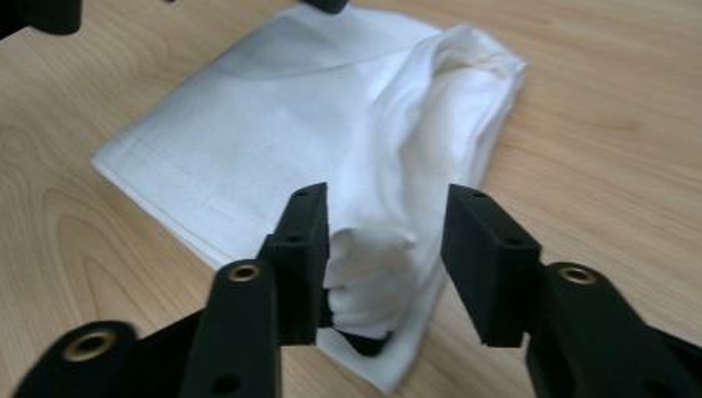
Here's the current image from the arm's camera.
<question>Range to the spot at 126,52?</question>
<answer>295 millimetres</answer>
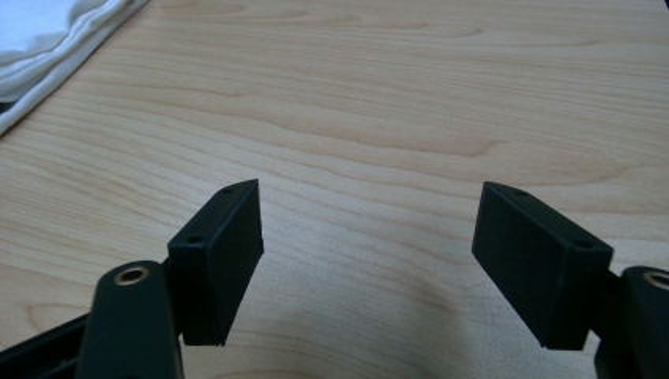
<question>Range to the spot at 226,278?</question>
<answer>74 millimetres</answer>
